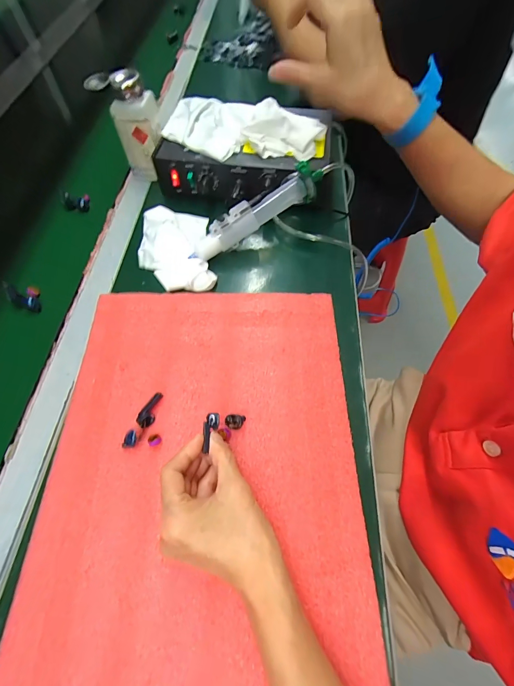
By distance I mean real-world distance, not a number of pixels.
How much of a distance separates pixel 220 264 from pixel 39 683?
0.412m

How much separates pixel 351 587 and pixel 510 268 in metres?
0.276

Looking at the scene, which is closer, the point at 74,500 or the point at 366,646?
the point at 366,646

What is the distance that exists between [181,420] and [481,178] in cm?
39.3

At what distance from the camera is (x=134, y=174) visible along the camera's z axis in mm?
492

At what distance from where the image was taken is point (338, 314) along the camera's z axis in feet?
1.230

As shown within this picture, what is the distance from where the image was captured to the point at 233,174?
431mm

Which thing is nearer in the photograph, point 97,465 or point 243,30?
point 97,465

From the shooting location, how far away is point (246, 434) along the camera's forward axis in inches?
11.79

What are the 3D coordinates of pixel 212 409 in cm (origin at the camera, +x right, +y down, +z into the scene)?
(-4.2, 6.4, 31.2)

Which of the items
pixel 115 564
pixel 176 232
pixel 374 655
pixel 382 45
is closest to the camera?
pixel 374 655

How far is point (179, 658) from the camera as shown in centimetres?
22.6

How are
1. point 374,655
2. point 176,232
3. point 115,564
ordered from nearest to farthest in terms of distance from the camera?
point 374,655
point 115,564
point 176,232

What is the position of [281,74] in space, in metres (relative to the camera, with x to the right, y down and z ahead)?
(0.023, -0.252, 0.307)

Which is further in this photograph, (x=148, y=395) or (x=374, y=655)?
(x=148, y=395)

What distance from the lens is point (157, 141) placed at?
45.5 cm

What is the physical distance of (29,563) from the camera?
0.252m

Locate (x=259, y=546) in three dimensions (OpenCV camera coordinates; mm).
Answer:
(2, 133, 214)

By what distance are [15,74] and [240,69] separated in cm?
95.2

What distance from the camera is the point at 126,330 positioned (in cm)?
35.4

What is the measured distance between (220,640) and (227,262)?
384 mm

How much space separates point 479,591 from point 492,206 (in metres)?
0.360

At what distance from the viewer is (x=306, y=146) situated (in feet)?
1.409
